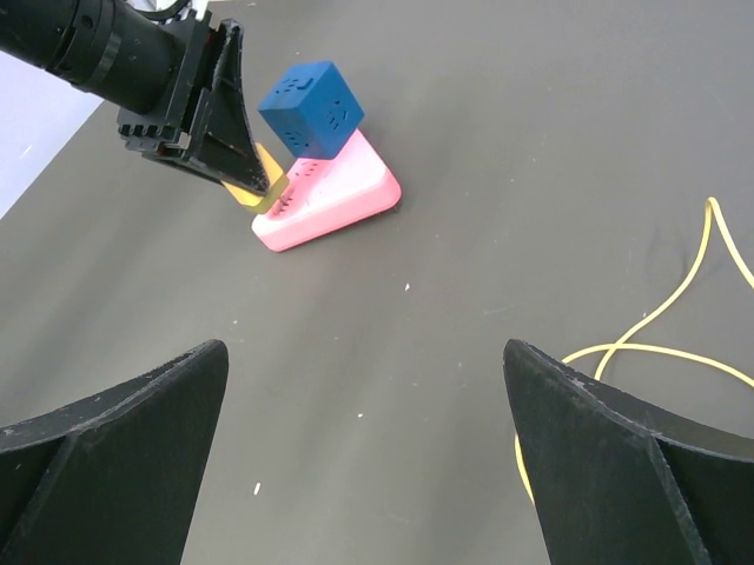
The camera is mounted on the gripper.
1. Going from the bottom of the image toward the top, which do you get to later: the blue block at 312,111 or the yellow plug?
the blue block
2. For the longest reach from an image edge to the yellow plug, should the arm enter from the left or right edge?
right
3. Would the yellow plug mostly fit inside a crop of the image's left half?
yes
